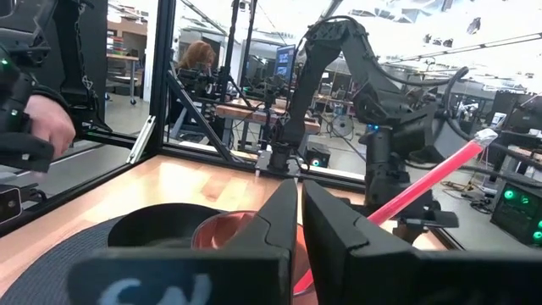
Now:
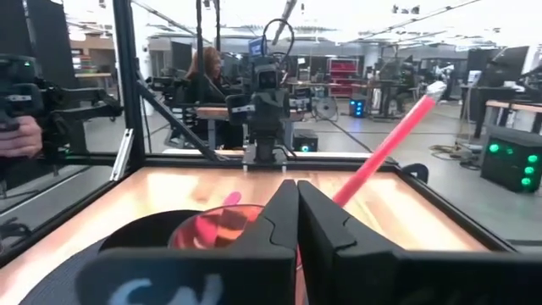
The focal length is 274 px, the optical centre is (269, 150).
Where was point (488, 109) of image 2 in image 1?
[508, 154]
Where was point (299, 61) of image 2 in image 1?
[323, 75]
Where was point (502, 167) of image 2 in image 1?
[515, 215]
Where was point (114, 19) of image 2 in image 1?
[157, 9]
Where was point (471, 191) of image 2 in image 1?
[478, 235]
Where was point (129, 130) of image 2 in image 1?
[152, 117]
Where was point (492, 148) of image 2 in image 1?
[507, 194]
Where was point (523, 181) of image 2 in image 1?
[535, 234]
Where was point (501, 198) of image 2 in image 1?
[509, 247]
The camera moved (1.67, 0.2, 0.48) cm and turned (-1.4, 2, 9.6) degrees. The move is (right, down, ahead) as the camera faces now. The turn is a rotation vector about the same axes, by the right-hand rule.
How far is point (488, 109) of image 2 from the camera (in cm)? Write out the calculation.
Same point in image 1: (508, 154)
Lens distortion: small
Corrected for the turn = (508, 154) rotated by (1.4, -2, -9.6) degrees = (489, 109)
Parallax in x = 489 - 488 = 1 px, too small to triangulate
Estimated depth ≈ 337.9 cm
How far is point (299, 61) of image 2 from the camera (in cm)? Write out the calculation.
Same point in image 1: (323, 75)
Lens distortion: small
Corrected for the turn = (323, 75) rotated by (1.4, -2, -9.6) degrees = (300, 61)
Parallax in x = 300 - 299 = 1 px, too small to triangulate
Estimated depth ≈ 489.3 cm
